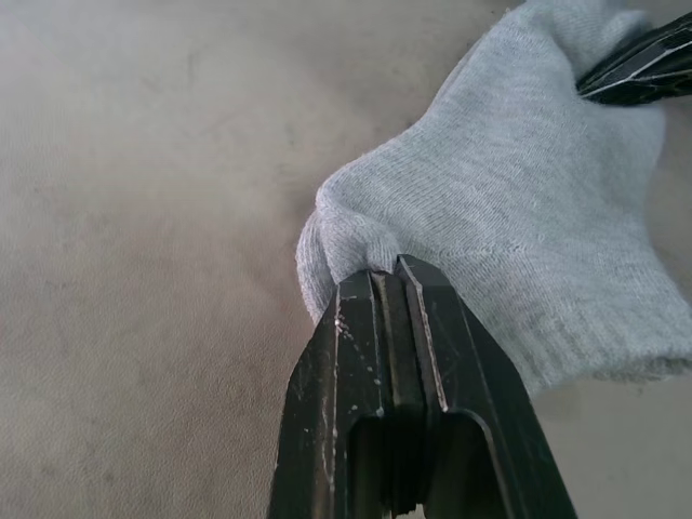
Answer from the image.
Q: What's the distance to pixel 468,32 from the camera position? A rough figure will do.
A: 18 cm
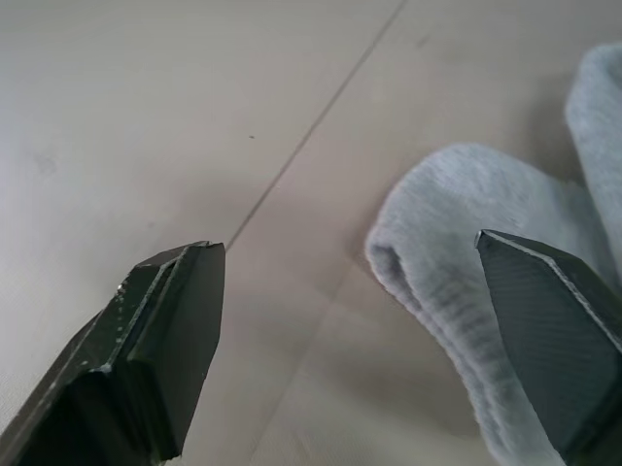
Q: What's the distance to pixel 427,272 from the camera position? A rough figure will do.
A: 12 cm
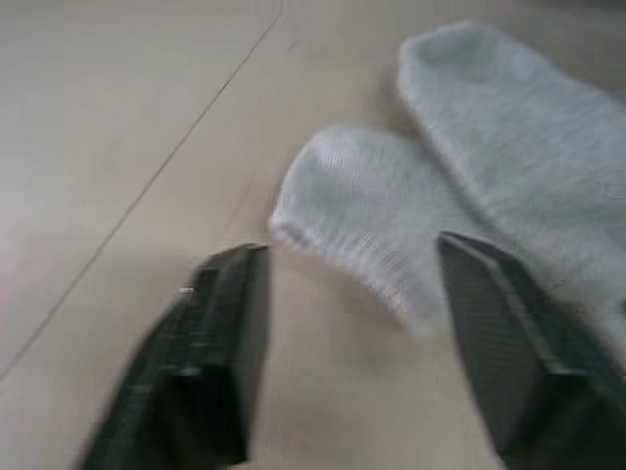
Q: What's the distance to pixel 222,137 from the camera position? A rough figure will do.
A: 18 cm
